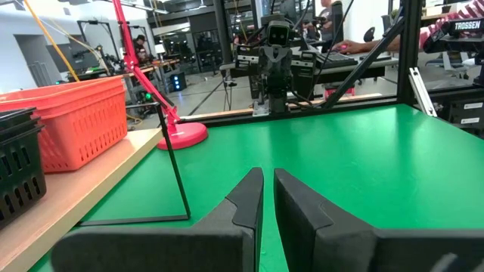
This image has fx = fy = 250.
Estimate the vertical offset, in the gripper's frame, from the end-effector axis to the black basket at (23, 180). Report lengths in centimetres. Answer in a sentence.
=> Move 2.8 centimetres down.
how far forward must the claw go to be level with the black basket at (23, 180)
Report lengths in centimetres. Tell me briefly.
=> Approximately 4.9 centimetres.
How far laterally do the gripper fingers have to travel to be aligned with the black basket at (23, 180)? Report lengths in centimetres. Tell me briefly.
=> Probably 16.2 centimetres to the left.
